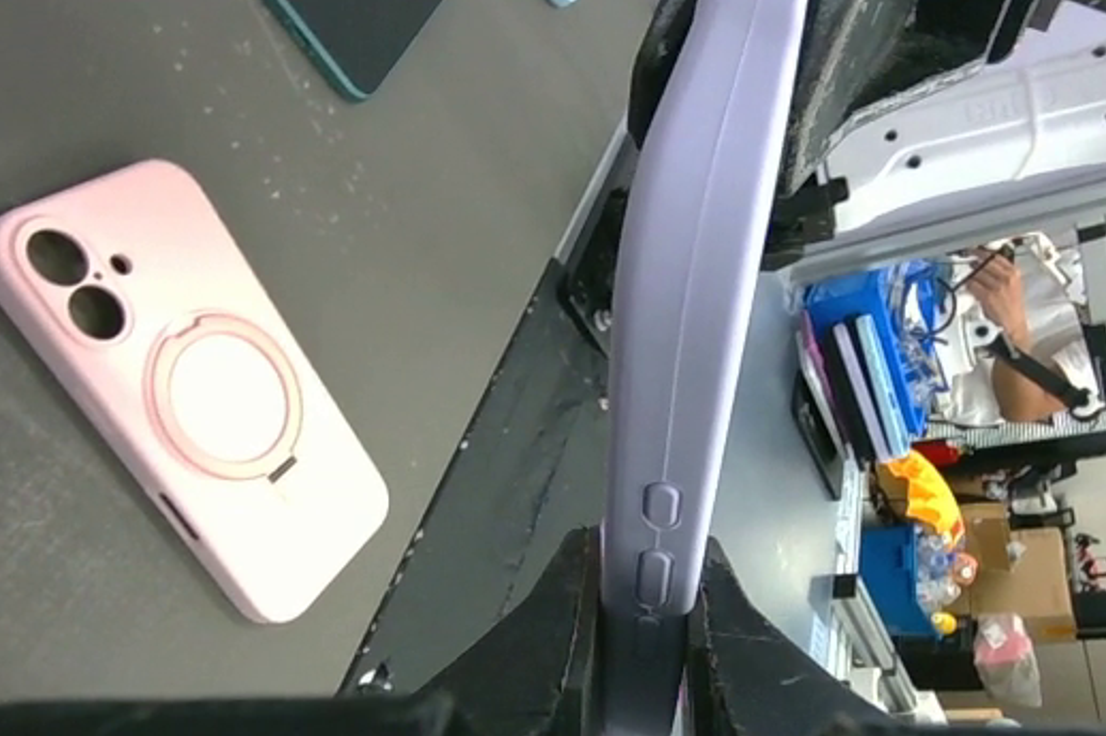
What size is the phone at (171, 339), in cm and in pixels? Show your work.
Actual size ~ 14.8 cm
Edges: (60, 194), (344, 565)
Apparent size = sqrt((344 - 60)**2 + (565 - 194)**2) = 467 px
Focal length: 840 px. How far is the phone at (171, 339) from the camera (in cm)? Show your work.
Distance = focal length * actual size / apparent size = 840 * 14.8 / 467 = 26.6 cm
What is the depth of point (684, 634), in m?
0.108
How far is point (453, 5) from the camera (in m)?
0.441
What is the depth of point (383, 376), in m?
0.357
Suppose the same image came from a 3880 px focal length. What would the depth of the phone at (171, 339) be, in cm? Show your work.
Distance = focal length * actual size / apparent size = 3880 * 14.8 / 467 = 123.0 cm
